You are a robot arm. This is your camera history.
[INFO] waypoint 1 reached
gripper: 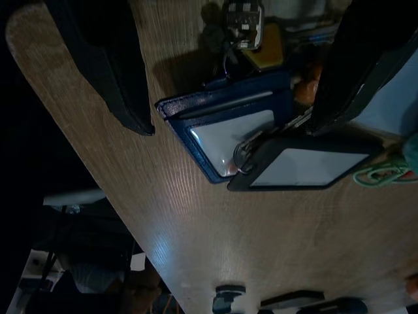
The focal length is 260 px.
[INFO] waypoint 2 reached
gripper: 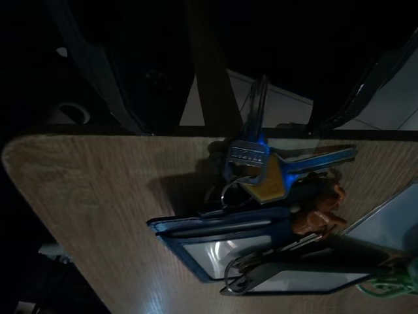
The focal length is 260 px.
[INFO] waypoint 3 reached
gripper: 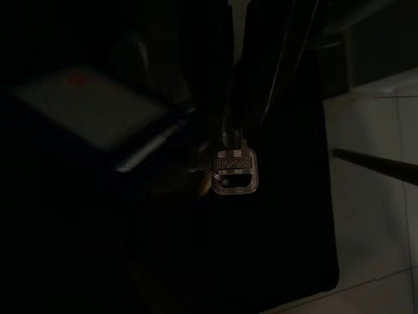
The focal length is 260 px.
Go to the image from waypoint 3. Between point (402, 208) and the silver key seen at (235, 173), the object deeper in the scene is point (402, 208).
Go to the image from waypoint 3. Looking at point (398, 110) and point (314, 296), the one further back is point (398, 110).
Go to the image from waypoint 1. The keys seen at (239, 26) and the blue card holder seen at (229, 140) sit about 6.2 centimetres from each other.
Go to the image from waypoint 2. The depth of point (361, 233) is 16.9 centimetres.
